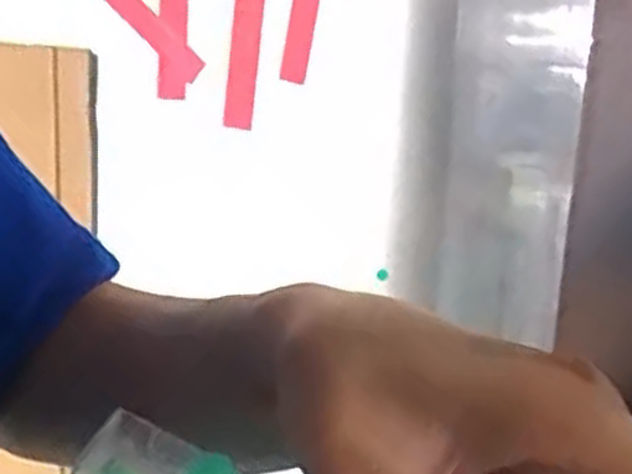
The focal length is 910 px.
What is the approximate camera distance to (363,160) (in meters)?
0.897

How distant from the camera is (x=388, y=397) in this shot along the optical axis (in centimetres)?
19.3

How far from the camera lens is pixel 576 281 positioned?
0.215 meters

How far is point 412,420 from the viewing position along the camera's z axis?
18.9 centimetres

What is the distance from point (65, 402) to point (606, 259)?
0.758ft

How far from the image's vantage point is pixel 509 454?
0.180 meters

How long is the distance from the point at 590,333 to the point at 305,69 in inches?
27.86

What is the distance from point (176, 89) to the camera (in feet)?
3.104

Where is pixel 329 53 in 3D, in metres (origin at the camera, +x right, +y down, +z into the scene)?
(0.016, -0.174, 0.888)

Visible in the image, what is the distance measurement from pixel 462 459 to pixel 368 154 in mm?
724

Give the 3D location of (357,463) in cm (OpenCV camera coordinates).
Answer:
(0.9, 4.7, 18.5)

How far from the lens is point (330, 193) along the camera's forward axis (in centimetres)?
89.7

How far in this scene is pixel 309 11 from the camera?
88.5 cm

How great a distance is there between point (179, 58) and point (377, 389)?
2.580 ft

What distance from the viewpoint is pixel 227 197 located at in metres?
0.940

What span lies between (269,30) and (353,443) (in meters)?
0.753

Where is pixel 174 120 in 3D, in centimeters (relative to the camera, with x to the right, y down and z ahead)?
(-13.8, -11.5, 95.2)

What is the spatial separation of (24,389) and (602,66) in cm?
25.9
